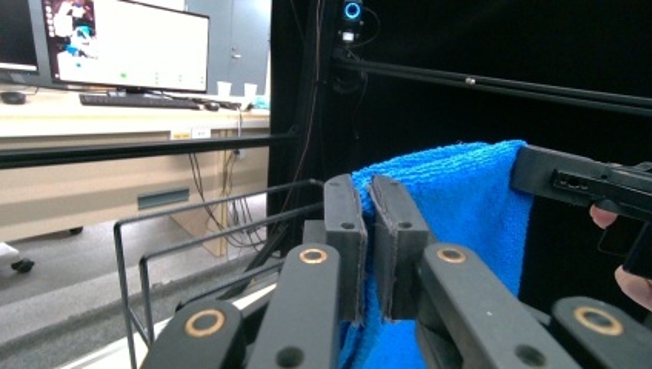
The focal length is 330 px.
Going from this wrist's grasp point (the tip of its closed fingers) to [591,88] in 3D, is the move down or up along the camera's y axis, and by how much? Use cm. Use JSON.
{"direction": "up", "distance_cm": 25.5}

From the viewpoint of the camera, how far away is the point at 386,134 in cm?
133.2

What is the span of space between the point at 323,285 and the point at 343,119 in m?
1.410

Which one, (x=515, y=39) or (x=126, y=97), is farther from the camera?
(x=126, y=97)

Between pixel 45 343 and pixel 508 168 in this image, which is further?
pixel 45 343

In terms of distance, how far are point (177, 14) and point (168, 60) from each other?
205 millimetres

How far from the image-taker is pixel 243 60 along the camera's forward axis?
413.6 centimetres

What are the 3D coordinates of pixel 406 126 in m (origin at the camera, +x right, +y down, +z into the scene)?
(0.303, -0.219, 1.261)

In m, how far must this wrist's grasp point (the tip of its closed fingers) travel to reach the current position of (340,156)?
1.382

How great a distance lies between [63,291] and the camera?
1.353 metres

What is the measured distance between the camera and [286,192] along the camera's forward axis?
1.473 m

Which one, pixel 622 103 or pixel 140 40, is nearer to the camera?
pixel 622 103

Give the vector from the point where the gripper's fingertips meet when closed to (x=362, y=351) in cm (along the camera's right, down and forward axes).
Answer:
(0.1, 4.3, -1.2)

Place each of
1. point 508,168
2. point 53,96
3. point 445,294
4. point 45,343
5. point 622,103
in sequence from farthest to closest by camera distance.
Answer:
1. point 53,96
2. point 45,343
3. point 622,103
4. point 508,168
5. point 445,294

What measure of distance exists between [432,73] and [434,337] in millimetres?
1134

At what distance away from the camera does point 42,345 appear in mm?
1117

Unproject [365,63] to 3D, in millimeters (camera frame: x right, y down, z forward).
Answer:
(147, -459, 1264)

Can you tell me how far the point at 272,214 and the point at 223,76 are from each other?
3.063 metres

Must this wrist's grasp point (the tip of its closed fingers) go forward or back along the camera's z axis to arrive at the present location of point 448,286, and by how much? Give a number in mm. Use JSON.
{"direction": "back", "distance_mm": 53}

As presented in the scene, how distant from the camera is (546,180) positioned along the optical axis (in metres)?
0.181

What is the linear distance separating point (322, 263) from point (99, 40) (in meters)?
1.689

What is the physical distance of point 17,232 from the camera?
1108 mm

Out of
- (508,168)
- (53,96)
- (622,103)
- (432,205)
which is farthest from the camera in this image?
(53,96)

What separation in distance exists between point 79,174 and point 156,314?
0.599 metres

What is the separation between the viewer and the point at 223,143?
1.146 metres

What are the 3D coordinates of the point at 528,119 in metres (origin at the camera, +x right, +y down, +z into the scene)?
(0.584, -0.190, 0.960)

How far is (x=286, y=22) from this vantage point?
47.82 inches
